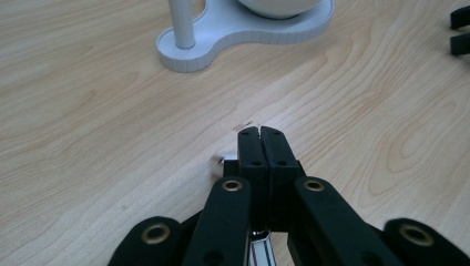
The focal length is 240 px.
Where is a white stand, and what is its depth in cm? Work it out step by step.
Pixel: (228, 26)
Opposite edges: (160, 36), (315, 36)
Size in pixels = 315 - 160 = 155 px
Physical size ≈ 17.7 cm
Depth = focal length × physical size / size in pixels = 240 × 17.7 / 155 = 27.4 cm
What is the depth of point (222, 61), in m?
0.254
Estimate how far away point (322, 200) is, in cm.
6.6
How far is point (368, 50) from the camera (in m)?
0.283
